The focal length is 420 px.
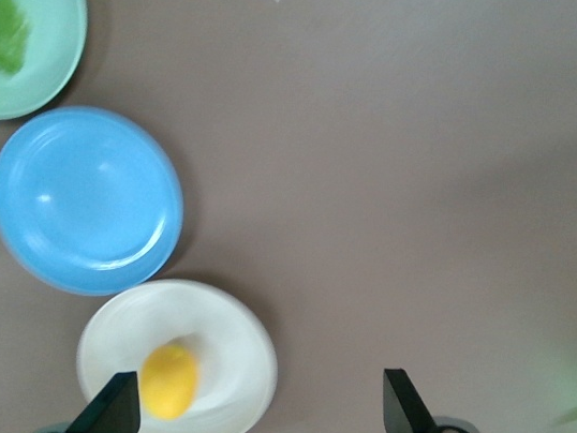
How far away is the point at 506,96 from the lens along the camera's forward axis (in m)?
0.420

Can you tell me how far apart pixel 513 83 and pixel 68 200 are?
1.571ft

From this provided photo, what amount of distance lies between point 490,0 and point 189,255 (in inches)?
15.78

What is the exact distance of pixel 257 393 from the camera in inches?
18.92

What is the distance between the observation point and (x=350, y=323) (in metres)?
0.481

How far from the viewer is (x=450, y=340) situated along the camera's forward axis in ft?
1.588

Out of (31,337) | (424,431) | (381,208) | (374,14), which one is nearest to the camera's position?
(424,431)

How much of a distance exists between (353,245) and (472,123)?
0.177 meters

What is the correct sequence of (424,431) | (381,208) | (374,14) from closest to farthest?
(424,431)
(374,14)
(381,208)

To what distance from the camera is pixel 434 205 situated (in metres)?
0.447

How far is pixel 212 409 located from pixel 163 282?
18.2 centimetres

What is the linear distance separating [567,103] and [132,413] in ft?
1.558

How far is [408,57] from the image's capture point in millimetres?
413

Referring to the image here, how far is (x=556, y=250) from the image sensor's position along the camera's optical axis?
1.498 feet

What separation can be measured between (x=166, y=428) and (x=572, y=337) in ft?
1.631

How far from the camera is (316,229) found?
45.6 cm

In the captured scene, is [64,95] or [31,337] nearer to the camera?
[64,95]

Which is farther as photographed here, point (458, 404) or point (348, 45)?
point (458, 404)

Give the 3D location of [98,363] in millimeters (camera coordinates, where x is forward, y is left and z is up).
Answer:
(478, 222, -172)

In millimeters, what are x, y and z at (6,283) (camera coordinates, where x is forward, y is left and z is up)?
(478, 328, -78)

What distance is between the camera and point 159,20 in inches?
16.11

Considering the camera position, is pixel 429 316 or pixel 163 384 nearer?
pixel 163 384

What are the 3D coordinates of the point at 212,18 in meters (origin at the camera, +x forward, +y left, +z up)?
(0.408, 0.074, 0.193)
